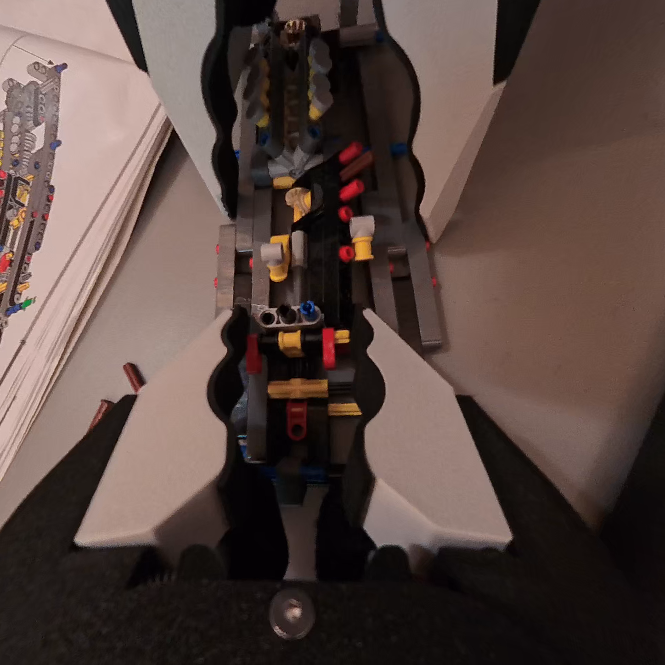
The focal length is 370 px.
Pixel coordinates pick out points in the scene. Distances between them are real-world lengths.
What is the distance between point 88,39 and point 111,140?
3.36 inches

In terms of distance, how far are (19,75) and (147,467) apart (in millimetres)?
240

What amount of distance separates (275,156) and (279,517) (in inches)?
5.73

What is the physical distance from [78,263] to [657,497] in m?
0.245

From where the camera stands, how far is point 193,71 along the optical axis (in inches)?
4.48

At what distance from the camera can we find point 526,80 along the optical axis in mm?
181

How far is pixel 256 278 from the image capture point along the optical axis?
15.7cm

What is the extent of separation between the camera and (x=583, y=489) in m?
0.135

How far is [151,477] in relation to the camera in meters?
0.068

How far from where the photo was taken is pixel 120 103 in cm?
18.5

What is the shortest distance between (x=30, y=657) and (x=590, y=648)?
2.91 inches

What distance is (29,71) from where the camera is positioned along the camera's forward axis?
0.189m

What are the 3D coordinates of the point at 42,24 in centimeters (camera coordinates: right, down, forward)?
(-17.7, -18.5, 22.0)

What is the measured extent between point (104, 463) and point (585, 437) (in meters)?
0.153

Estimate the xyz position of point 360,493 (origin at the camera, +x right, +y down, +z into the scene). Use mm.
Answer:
(5, 32, 71)

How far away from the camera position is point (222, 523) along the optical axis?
0.067 meters

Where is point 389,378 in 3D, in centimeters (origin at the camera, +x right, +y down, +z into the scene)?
(1.4, 1.3, 10.0)

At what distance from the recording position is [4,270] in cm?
17.8
